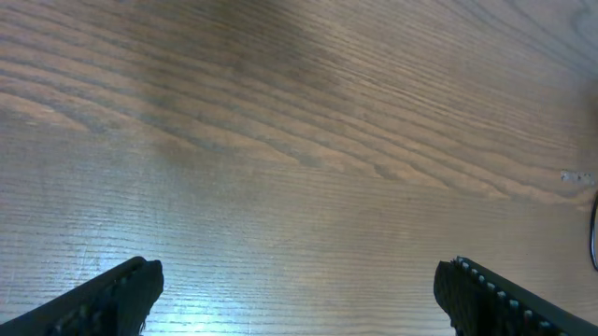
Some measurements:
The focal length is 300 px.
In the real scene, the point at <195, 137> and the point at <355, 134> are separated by 0.15 m, point to point.
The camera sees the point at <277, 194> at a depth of 0.26 m.
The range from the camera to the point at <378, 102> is 0.30 m.
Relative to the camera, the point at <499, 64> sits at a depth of 0.36 m.
